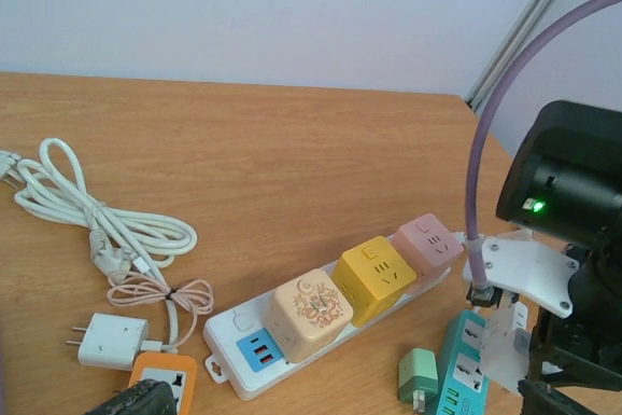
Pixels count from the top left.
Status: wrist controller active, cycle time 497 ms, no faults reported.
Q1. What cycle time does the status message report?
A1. The status message reports a cycle time of 497 ms.

Q2. gripper pushed 0.6 meters where it points... still short of the small green adapter at (418, 377)? Yes or no?
A2. No

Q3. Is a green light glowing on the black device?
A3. Yes, it is.

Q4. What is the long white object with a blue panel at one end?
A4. It is a power strip.

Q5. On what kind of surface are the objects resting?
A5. The objects are resting on a brown wood-grain surface.

